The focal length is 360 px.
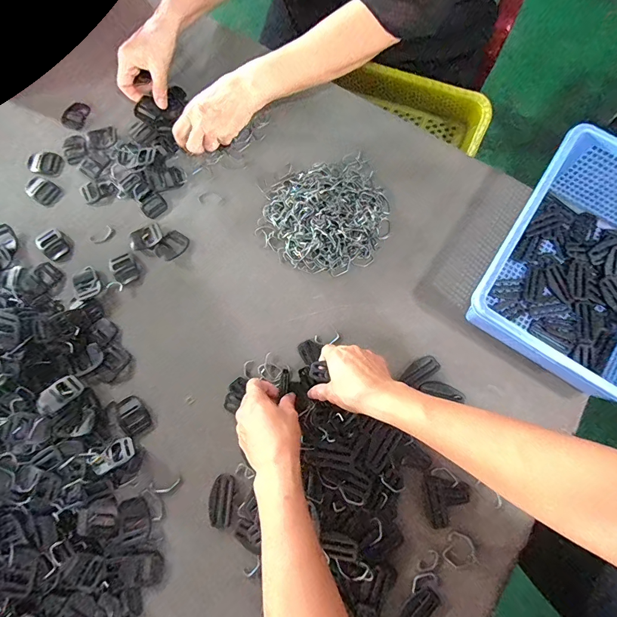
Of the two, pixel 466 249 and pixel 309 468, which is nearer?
pixel 309 468

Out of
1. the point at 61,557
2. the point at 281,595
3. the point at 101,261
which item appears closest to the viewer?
the point at 281,595

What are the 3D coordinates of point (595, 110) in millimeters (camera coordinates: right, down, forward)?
(1225, -846, 1533)

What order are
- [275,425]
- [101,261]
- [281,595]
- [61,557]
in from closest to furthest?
[281,595], [275,425], [61,557], [101,261]

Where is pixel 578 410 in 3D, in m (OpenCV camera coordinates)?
(0.356, 0.135, 0.474)

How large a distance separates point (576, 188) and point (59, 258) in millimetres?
762

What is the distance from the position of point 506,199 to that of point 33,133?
0.744 m

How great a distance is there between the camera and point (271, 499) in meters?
0.323

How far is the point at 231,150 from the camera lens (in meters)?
0.568

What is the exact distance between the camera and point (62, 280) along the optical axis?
51.1 centimetres

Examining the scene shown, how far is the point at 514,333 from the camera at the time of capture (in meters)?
0.400

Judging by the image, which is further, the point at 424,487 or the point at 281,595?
the point at 424,487

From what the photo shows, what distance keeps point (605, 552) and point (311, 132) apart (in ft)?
1.931

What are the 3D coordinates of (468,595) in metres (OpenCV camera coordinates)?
(0.189, 0.339, 0.424)

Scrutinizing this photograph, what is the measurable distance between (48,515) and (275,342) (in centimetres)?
33.1

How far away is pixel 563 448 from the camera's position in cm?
27.4

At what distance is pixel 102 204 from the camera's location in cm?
54.4

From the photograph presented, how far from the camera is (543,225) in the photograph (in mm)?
530

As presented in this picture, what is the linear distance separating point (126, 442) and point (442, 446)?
1.228 ft

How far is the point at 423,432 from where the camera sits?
0.337 m

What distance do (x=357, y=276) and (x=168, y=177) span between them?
1.073ft

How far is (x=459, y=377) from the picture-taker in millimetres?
484
